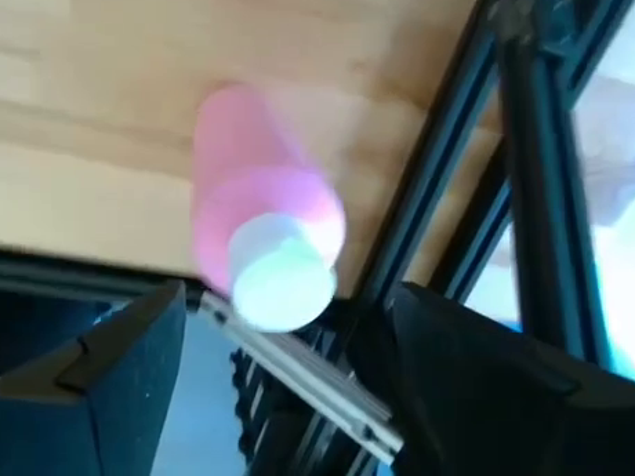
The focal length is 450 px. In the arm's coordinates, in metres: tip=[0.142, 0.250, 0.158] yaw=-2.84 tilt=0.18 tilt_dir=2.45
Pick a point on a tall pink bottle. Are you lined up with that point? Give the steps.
Tall pink bottle: pixel (269, 214)
Going straight down, the gripper lands at: (290, 279)
Offset right in the image ≈ -0.003 m
Offset up in the image ≈ 0.008 m
Image right, in the arm's axes = (cos(yaw), sin(yaw)) = (cos(-2.84), sin(-2.84)) = (-0.955, -0.297)
Image up, in the arm's axes = (-sin(yaw), cos(yaw)) = (0.297, -0.955)
Move = offset right * image right + offset up * image up = -0.003 * (-0.955, -0.297) + 0.008 * (0.297, -0.955) = (0.005, -0.007) m
New position = tip + move = (0.142, 0.250) + (0.005, -0.007) = (0.147, 0.243) m
Distance to move = sqrt(0.005^2 + (-0.007)^2) = 0.009 m
Lined up (within 0.02 m)? 0.009 < 0.02, so yes
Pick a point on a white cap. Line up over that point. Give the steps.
White cap: pixel (280, 273)
Going straight down, the gripper lands at: (290, 279)
Offset right in the image ≈ -0.002 m
Offset up in the image ≈ 0.001 m
Image right, in the arm's axes = (cos(yaw), sin(yaw)) = (cos(-2.84), sin(-2.84)) = (-0.955, -0.297)
Image up, in the arm's axes = (-sin(yaw), cos(yaw)) = (0.297, -0.955)
Move = offset right * image right + offset up * image up = -0.002 * (-0.955, -0.297) + 0.001 * (0.297, -0.955) = (0.002, 0.000) m
New position = tip + move = (0.142, 0.250) + (0.002, 0.000) = (0.144, 0.250) m
Distance to move = sqrt(0.002^2 + 0.000^2) = 0.002 m
Lined up already (within 0.02 m)? 0.002 < 0.02, so yes
